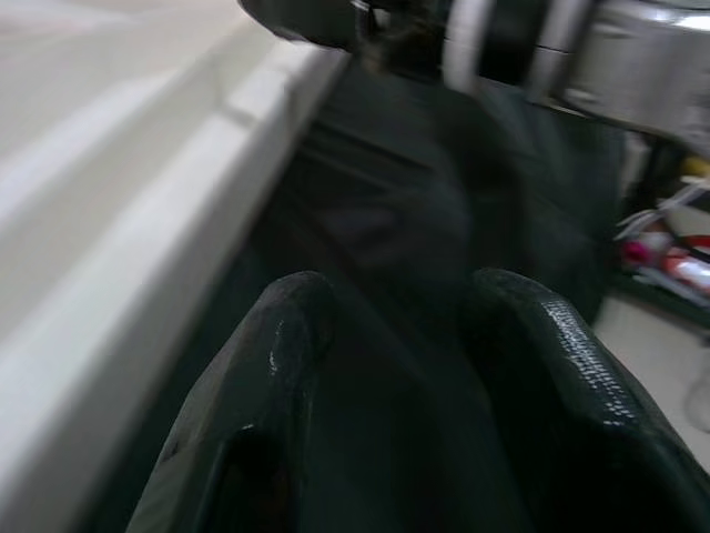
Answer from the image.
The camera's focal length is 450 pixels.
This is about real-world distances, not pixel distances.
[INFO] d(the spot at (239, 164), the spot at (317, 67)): 11.3 cm
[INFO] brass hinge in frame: no
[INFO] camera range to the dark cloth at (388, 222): 21.3 cm
